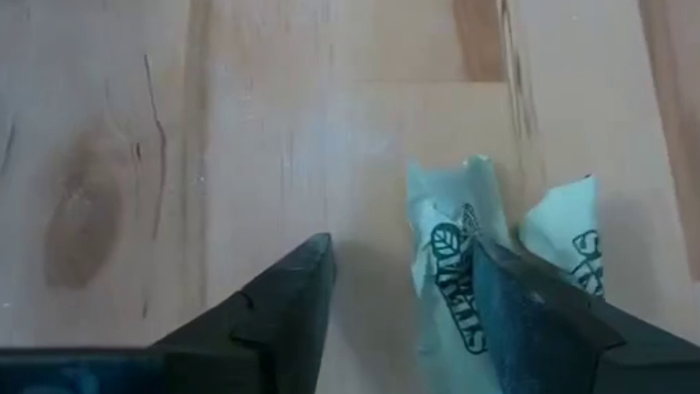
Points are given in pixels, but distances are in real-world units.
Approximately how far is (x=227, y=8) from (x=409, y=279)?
8.2 centimetres

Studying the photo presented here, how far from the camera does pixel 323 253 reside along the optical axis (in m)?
0.098

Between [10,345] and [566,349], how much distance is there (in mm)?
110

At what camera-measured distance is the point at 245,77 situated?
110mm

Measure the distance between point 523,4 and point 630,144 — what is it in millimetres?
47

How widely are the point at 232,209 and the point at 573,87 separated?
0.305ft

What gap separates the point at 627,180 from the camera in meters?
0.111

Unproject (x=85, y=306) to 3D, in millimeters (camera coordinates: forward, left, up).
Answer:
(99, 58, -24)

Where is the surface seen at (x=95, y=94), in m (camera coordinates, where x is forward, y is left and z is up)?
(0.108, 0.061, 0.025)

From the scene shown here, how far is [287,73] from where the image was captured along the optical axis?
111 millimetres

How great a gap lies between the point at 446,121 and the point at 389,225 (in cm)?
3.1

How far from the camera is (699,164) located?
11.3 cm

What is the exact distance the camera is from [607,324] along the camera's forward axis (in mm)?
65

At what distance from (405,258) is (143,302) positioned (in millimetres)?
60

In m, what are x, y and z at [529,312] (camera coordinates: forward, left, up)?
(0.077, -0.032, -0.020)

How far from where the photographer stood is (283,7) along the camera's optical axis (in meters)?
0.114

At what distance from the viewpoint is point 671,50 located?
0.118 meters

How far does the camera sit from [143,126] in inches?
4.21
